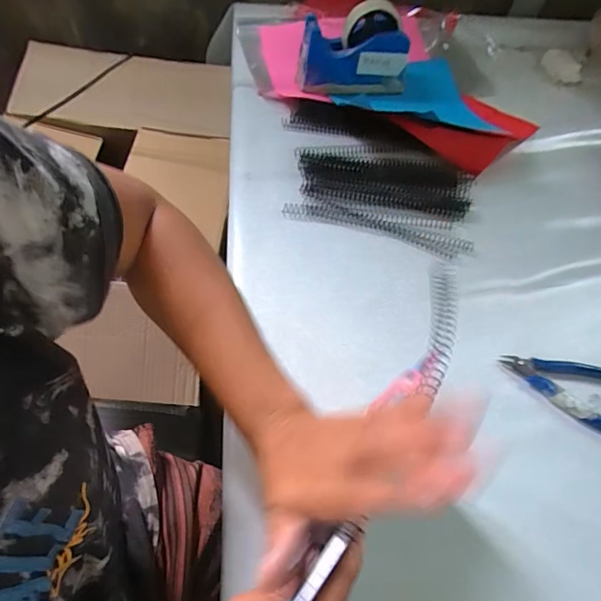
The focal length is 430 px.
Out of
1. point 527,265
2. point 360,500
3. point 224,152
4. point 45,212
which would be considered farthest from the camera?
point 224,152

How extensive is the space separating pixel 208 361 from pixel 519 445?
302mm

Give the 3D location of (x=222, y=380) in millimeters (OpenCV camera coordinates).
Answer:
(-55, 57, 298)

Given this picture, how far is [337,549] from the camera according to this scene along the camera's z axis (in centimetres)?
20.8

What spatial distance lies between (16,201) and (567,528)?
467mm

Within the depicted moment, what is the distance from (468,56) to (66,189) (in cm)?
82.0

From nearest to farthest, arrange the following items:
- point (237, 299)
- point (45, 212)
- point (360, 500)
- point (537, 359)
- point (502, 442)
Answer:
point (360, 500), point (45, 212), point (237, 299), point (502, 442), point (537, 359)

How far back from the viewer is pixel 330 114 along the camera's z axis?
65.8 centimetres

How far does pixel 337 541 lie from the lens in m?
0.210

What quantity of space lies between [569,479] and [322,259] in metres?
0.330

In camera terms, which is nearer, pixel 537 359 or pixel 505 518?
pixel 505 518

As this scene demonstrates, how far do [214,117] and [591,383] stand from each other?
28.60 inches

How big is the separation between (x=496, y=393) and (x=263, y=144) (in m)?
0.454

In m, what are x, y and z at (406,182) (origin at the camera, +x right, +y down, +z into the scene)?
(0.142, -0.157, 0.605)

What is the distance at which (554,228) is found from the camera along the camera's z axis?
1.896 ft

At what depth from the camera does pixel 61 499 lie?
8.67 inches

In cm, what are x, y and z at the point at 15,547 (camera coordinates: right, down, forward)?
(-14.0, 12.1, 20.1)

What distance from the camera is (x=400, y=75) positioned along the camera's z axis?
2.327ft

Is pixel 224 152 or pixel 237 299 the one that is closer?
pixel 237 299

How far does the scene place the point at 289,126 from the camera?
0.666 m

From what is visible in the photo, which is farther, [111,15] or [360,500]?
[111,15]

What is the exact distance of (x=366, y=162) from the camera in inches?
24.31

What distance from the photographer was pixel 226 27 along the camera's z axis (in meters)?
0.902
